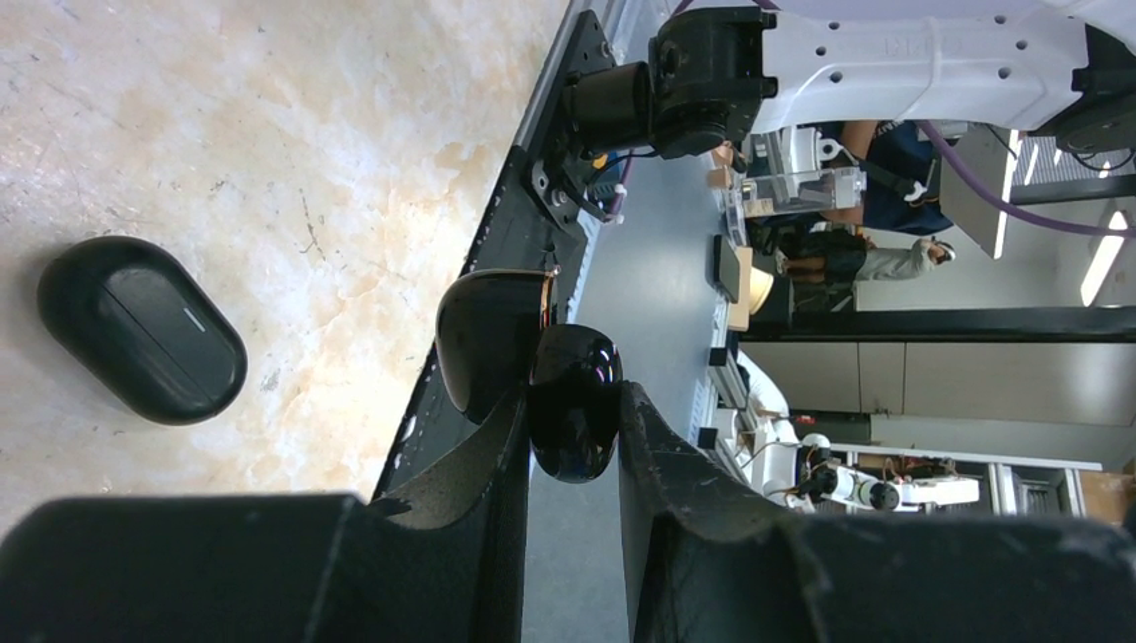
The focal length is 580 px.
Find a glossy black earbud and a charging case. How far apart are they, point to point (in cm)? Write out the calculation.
Glossy black earbud: pixel (578, 367), depth ≈ 12.7 cm
Charging case: pixel (127, 314), depth ≈ 17.0 cm
Gap across the image ≈ 13.4 cm
Depth gap = 17.0 - 12.7 = 4.3 cm
Distance = √(gap across the image² + depth gap²) = √(13.4² + 4.3²) = 14.1 cm
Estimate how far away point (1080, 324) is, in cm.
369.8
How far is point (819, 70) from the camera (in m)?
0.369
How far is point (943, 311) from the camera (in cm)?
406.4
